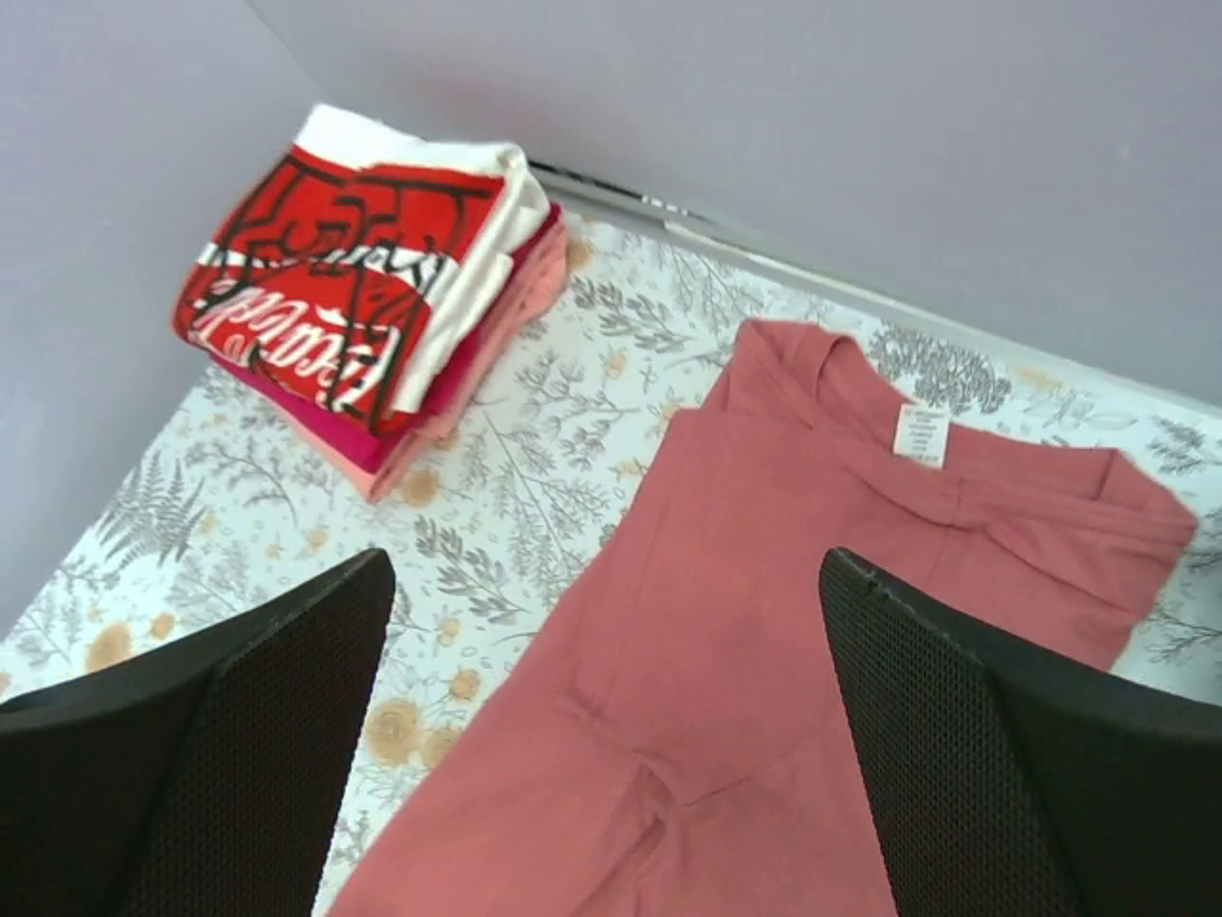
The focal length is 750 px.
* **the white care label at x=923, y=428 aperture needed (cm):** 2.6
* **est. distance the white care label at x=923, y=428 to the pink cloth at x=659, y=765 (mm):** 230
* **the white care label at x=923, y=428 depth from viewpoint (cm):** 41.0
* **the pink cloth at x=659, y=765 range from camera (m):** 0.394
